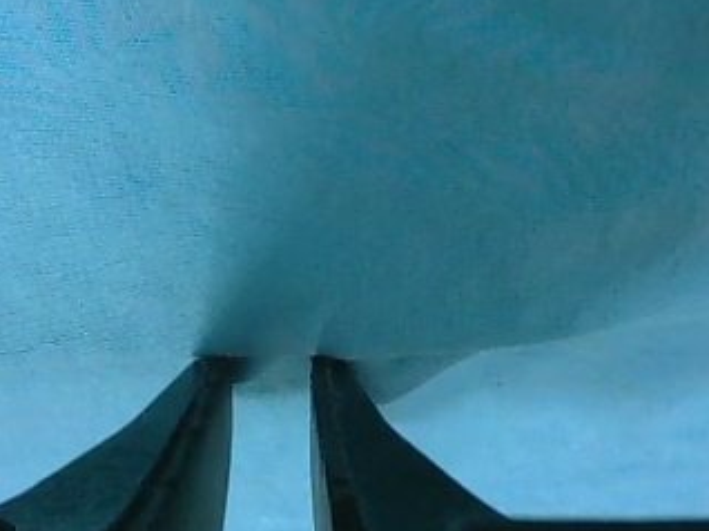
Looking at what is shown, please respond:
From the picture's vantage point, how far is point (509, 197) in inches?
4.65

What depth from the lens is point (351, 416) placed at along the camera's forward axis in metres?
0.110

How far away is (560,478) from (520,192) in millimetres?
76

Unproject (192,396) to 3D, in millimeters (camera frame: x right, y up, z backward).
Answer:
(-22, -18, -117)

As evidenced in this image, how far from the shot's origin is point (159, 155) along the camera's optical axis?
11.2 centimetres

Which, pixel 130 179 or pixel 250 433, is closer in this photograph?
pixel 130 179

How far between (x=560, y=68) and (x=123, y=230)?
0.062 metres

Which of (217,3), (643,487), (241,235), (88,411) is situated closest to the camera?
(217,3)

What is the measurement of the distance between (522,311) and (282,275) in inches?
1.46

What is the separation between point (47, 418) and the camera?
15.5cm

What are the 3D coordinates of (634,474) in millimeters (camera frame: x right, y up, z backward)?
(53, -40, -171)

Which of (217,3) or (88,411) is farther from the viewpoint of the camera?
(88,411)

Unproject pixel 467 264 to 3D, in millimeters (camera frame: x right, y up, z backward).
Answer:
(16, 0, -127)

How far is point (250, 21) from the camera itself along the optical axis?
99 mm

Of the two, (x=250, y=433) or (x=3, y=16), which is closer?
(x=3, y=16)

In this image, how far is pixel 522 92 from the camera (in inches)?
4.19

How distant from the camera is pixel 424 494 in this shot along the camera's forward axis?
86mm

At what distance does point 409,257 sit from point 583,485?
0.075m

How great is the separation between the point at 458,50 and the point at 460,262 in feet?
0.115

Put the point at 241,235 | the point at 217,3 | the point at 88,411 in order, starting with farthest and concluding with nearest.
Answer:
the point at 88,411, the point at 241,235, the point at 217,3

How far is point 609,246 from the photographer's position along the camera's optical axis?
125mm

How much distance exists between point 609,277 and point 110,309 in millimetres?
75

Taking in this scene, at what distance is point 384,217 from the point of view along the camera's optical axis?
120mm
